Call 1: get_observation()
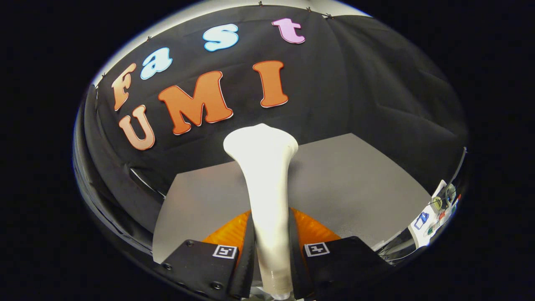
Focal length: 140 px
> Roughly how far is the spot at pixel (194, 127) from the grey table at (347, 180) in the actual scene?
approx. 0.795m
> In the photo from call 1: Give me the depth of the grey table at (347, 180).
approx. 0.246m
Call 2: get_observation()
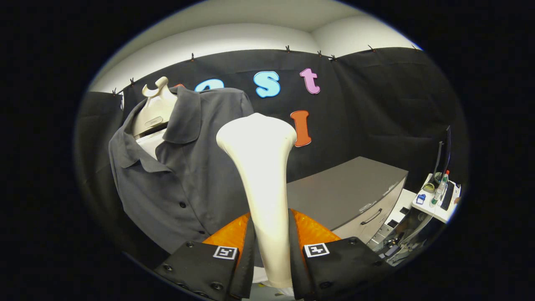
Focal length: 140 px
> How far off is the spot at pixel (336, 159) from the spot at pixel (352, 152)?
approx. 0.263m
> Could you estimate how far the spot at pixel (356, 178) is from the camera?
approx. 0.525m
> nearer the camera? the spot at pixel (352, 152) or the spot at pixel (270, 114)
the spot at pixel (270, 114)
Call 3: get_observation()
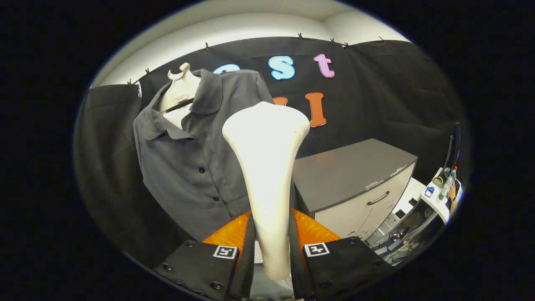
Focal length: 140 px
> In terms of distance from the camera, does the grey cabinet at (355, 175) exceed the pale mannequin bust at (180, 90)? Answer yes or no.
yes
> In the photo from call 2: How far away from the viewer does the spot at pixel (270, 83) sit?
approx. 0.983m
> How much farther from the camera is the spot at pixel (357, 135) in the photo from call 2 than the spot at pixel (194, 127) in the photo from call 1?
0.579m
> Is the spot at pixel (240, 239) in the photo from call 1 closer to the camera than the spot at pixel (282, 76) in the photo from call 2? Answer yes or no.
yes
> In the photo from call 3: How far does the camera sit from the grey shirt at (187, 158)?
approx. 0.361m
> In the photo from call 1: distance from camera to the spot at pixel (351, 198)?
approx. 0.205m
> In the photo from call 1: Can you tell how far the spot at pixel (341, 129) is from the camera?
approx. 1.046m
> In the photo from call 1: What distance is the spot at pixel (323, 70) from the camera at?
approx. 0.737m
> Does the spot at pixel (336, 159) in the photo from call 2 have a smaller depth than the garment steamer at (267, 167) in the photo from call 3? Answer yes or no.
no
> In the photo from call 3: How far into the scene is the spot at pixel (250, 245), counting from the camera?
approx. 0.077m
